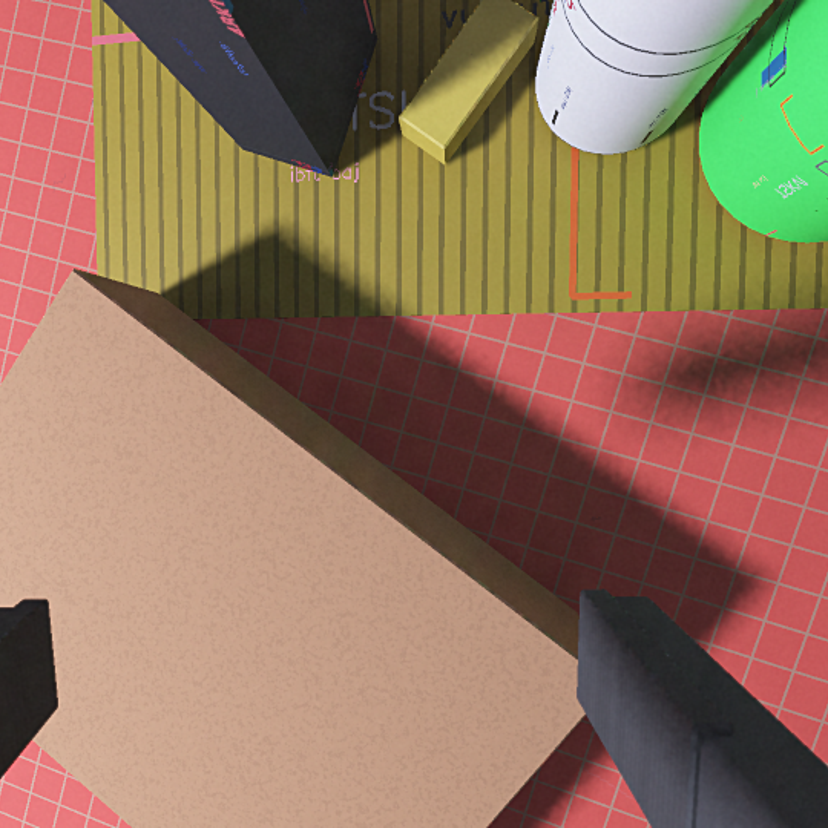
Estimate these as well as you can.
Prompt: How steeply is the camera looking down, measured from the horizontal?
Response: 85 degrees

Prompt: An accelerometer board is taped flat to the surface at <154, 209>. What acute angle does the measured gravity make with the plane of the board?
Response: 90 degrees

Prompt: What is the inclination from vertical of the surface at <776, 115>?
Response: 0 degrees

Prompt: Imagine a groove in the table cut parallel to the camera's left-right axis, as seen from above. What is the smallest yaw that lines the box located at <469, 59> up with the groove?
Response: 53 degrees

